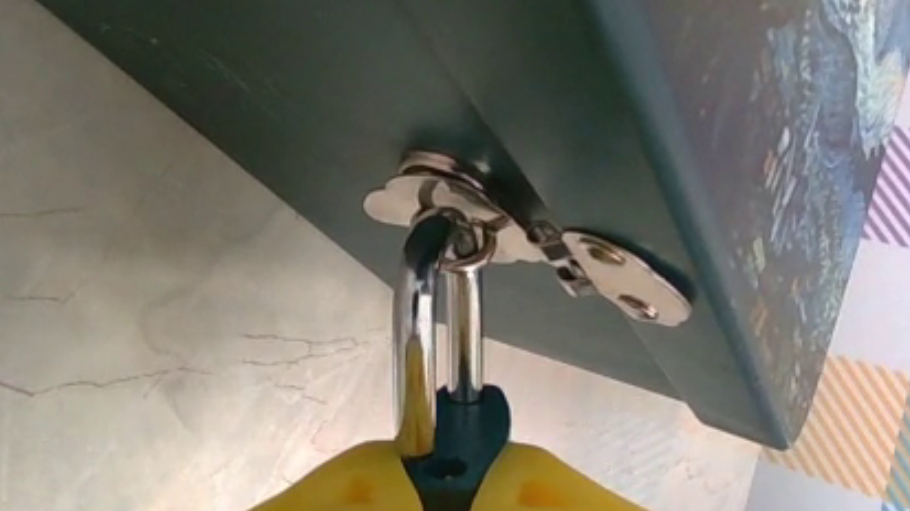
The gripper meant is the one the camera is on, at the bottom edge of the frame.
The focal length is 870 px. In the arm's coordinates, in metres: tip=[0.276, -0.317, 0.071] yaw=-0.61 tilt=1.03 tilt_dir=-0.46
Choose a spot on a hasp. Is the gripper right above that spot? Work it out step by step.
Hasp: at (510, 238)
Going straight down, the gripper lands at: (122, 372)
Offset right in the image ≈ 0.013 m
Offset up in the image ≈ 0.026 m
Image right, in the arm's axes = (cos(yaw), sin(yaw)) = (cos(-0.61), sin(-0.61)) = (0.820, -0.573)
Image up, in the arm's axes = (-sin(yaw), cos(yaw)) = (0.573, 0.820)
Move = offset right · image right + offset up · image up = 0.013 · (0.820, -0.573) + 0.026 · (0.573, 0.820) = (0.026, 0.014) m
New position = tip + move = (0.276, -0.317) + (0.026, 0.014) = (0.302, -0.303) m
Distance to move = √(0.026² + 0.014²) = 0.030 m
Lined up (within 0.02 m)? 0.030 ≥ 0.02, so no
